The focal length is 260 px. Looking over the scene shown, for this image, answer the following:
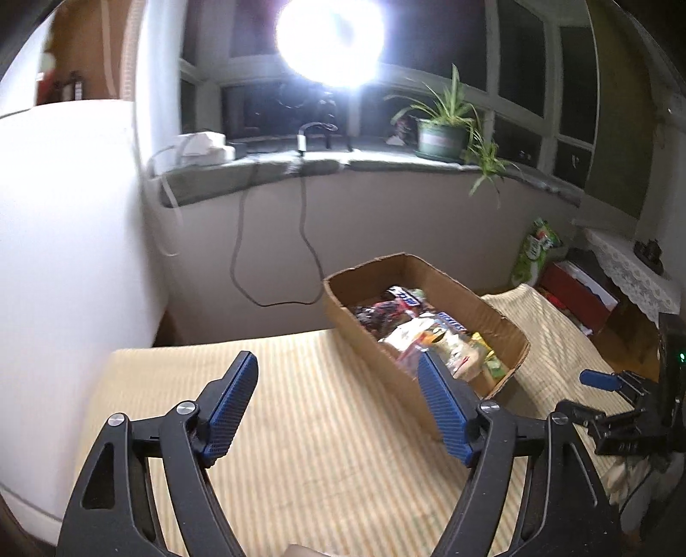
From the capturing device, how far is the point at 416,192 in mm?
609

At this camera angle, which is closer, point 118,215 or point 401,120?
point 118,215

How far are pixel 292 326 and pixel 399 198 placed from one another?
1.478 ft

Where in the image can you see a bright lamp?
(330, 38)

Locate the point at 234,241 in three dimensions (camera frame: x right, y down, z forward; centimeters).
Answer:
(-23.3, -9.7, 56.1)

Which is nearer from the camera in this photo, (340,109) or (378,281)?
(378,281)

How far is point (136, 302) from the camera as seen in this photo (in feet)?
1.408

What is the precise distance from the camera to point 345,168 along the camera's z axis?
53.9cm

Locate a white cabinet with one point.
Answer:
[64,214]

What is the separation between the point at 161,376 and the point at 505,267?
104.8 cm

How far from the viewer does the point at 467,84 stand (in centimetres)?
106.5

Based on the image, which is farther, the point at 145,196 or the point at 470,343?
the point at 145,196

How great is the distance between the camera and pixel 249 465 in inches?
8.00

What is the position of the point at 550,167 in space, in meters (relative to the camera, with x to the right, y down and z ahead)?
(1.638, -0.905, 1.382)

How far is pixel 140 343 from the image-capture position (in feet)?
1.394

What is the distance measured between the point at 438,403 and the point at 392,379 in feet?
0.628

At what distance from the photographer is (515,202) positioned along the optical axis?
0.689 meters

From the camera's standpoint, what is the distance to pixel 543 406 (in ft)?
0.785

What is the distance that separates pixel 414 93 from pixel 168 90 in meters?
1.140
